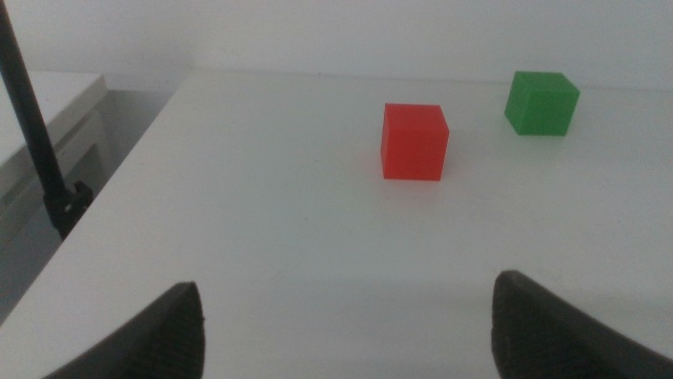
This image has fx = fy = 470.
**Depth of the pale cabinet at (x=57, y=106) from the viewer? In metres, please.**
0.540 metres

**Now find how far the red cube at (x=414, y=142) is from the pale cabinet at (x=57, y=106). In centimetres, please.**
41.0 centimetres

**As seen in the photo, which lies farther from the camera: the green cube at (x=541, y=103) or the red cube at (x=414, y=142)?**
the green cube

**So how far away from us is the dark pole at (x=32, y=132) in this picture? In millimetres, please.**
436 millimetres

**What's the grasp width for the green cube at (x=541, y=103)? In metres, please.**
0.071 metres

